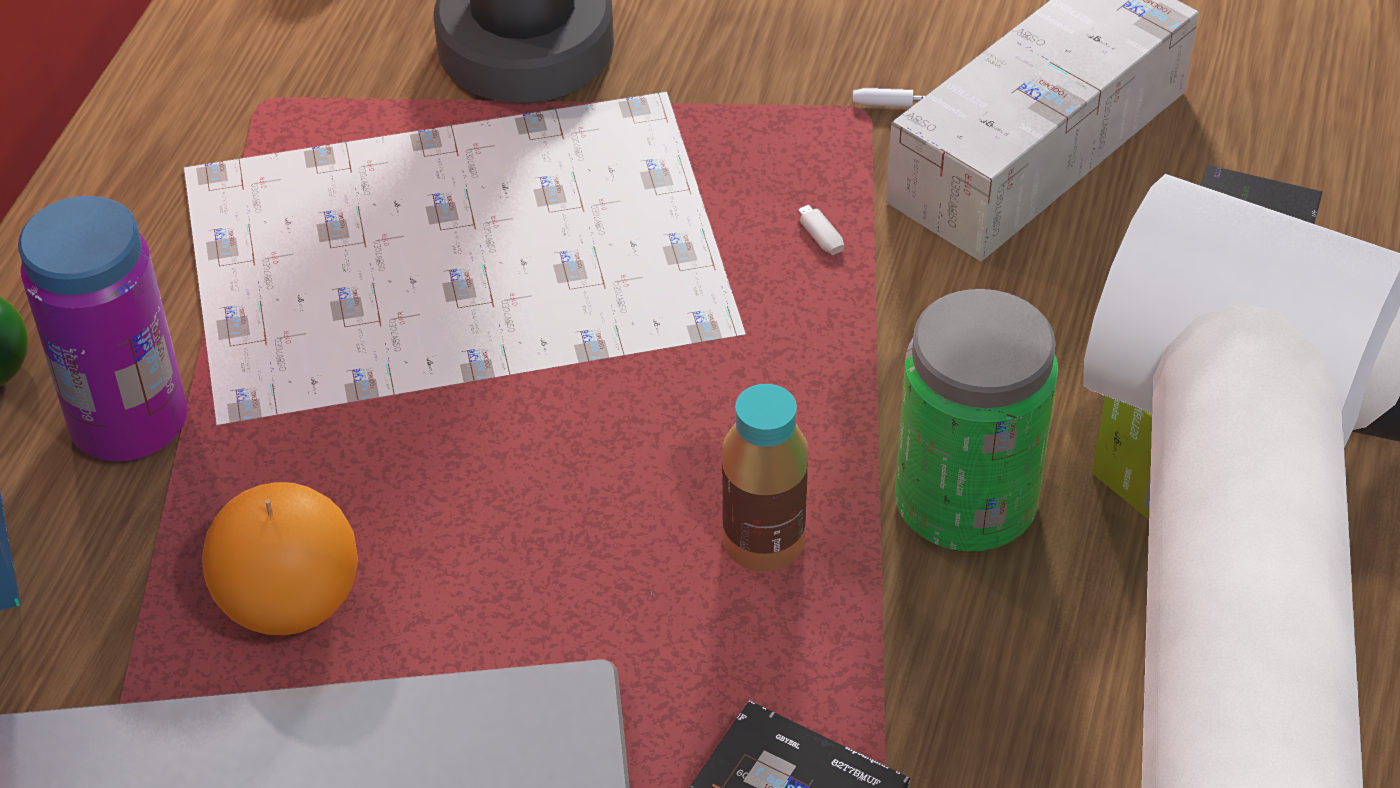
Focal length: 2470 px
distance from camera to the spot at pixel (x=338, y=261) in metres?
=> 1.43 metres
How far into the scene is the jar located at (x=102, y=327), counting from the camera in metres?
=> 1.25 metres
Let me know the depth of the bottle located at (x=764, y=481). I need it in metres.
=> 1.22 metres
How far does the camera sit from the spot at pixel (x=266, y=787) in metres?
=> 1.18 metres
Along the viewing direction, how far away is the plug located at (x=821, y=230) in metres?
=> 1.43 metres
